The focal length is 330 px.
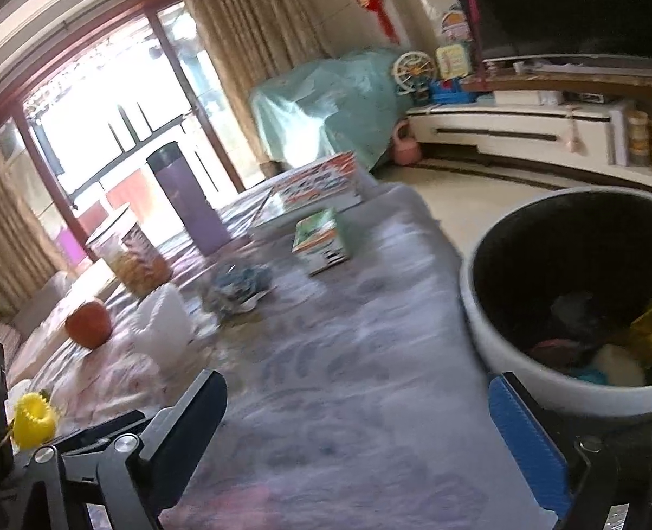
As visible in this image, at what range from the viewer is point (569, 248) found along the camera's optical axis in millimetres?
230

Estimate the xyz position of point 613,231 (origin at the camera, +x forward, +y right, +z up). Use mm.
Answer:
(202, 237, 32)

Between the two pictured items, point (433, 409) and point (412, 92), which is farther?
point (412, 92)

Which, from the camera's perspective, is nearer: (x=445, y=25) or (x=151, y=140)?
(x=445, y=25)

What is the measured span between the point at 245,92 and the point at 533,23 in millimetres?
1887

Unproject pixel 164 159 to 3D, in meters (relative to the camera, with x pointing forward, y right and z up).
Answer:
(0.452, -0.247, 0.161)

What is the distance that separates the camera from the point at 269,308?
314mm

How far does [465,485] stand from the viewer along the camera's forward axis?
12.0cm

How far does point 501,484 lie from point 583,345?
0.156m

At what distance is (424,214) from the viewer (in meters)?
0.358

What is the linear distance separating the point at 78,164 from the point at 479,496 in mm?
3906

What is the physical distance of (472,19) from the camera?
3.404 feet

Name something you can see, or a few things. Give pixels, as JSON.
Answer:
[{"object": "bin", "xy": [500, 318]}]

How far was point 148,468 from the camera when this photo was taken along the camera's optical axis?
6.2 cm

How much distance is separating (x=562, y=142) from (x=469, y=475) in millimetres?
1307

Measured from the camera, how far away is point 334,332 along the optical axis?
0.815 ft

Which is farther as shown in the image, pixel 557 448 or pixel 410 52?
pixel 410 52

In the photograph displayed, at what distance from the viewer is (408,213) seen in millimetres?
347
